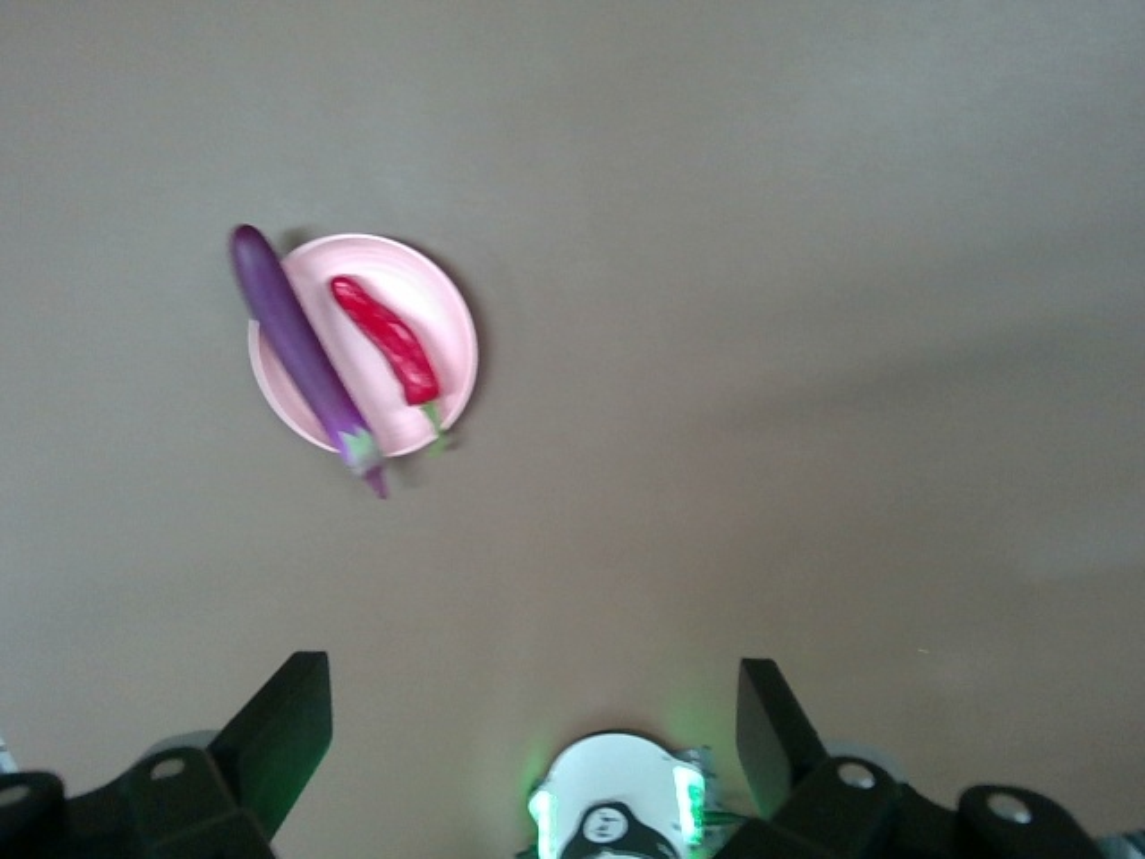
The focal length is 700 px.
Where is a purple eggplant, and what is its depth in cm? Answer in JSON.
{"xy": [263, 285], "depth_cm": 55.1}
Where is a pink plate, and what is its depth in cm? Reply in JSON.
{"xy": [387, 267], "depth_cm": 60.6}
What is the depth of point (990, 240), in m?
0.597
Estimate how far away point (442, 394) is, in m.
0.626
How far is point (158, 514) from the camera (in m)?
0.677
